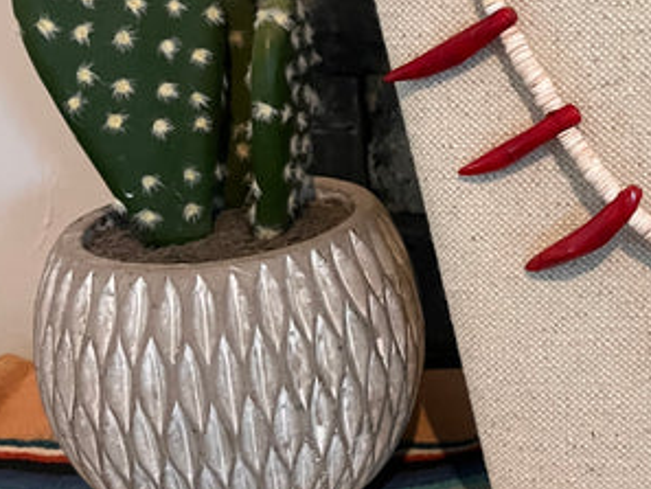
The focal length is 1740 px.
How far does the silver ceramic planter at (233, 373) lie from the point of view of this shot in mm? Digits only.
473
